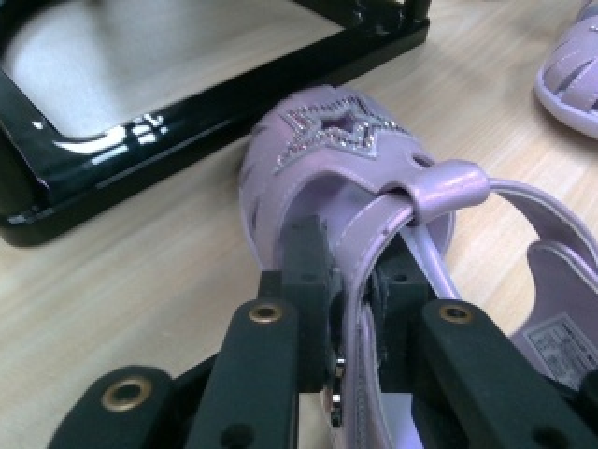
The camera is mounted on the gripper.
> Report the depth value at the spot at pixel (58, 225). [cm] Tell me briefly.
Roughly 15.1 centimeters from the viewpoint.
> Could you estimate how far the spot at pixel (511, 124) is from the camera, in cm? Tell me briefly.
Roughly 22.2 centimeters from the viewpoint.
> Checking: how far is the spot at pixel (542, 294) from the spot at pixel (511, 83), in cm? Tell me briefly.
Best guess: 18.1 centimeters.
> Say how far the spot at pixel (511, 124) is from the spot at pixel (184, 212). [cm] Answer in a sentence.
I'd say 18.0 centimeters.
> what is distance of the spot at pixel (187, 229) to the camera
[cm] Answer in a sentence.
It's roughly 16.1 centimeters from the lens.
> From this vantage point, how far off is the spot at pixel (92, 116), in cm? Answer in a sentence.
That's 19.8 centimeters.
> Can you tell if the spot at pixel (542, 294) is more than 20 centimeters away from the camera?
no
